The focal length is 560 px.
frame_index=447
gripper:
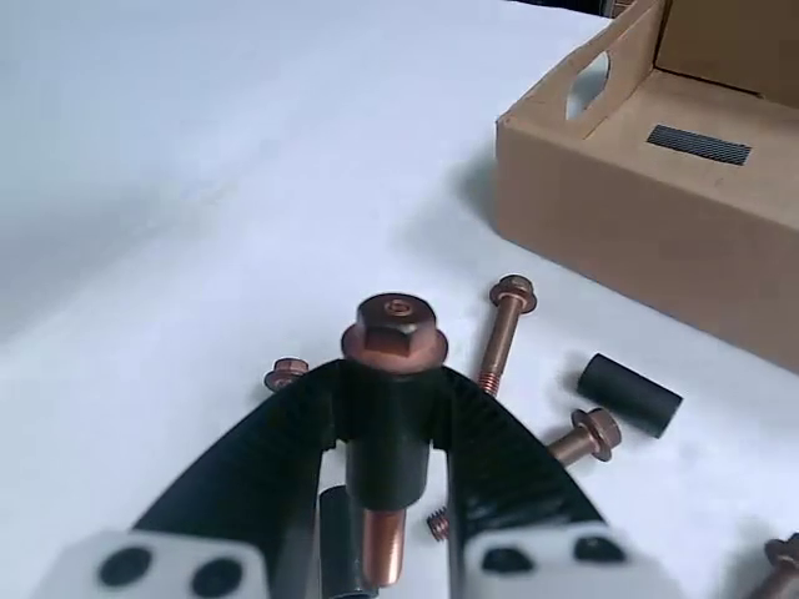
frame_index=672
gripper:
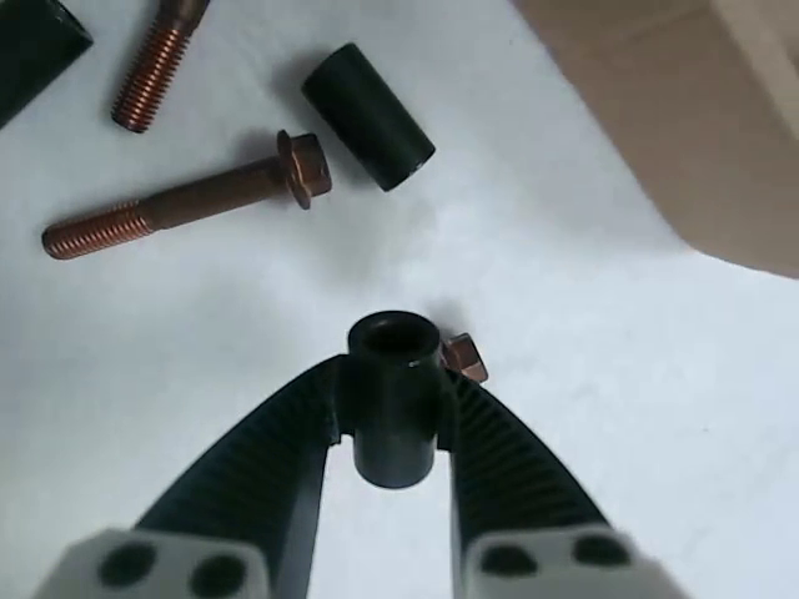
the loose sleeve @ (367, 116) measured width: 0.6 in.
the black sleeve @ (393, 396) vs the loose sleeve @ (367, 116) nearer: The black sleeve.
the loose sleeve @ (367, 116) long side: 1.3 in.
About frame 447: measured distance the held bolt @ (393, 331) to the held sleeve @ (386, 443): 1.0 in.
